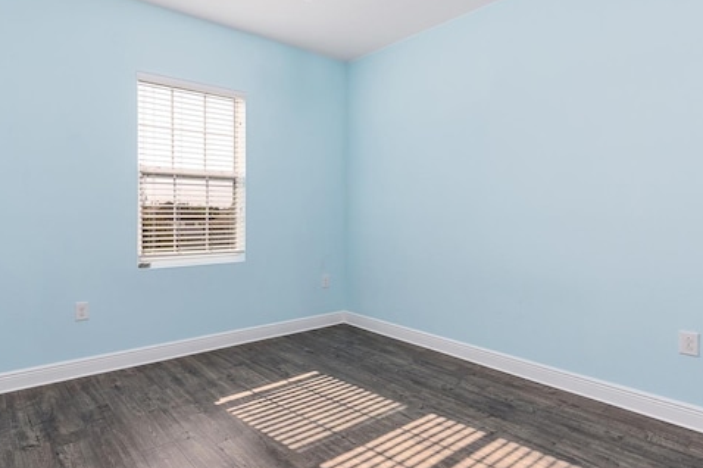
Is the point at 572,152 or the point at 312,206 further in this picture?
the point at 312,206

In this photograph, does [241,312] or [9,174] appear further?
[241,312]

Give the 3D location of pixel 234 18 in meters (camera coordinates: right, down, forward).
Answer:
(-0.93, -1.72, 3.35)

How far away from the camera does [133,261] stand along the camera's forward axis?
311 cm

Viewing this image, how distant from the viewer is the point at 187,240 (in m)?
3.47

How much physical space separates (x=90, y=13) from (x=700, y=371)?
168 inches

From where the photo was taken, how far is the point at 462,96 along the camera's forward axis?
3.42m

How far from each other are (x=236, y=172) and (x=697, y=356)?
3.31 metres

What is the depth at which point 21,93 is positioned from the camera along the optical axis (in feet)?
8.53

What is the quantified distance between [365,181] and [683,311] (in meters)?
2.60

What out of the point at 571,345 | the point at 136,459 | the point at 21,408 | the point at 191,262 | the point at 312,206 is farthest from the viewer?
the point at 312,206

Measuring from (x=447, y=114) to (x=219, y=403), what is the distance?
2.68m

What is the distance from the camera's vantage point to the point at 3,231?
2.57 m

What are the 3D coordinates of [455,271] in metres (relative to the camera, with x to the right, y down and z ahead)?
(0.81, 0.29, 3.53)

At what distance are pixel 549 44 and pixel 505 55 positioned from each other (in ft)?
1.02

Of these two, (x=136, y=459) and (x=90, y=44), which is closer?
(x=136, y=459)

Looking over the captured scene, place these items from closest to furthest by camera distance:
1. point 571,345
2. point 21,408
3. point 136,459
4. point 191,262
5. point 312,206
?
point 136,459 < point 21,408 < point 571,345 < point 191,262 < point 312,206

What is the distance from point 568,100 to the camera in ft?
9.34

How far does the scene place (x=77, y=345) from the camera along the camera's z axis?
2890 millimetres

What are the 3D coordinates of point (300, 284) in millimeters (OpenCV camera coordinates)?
(-490, 472, 4136)

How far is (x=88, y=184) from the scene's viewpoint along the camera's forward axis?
2.89 meters

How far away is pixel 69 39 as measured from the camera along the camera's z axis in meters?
2.77

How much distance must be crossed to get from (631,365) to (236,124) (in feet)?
10.8
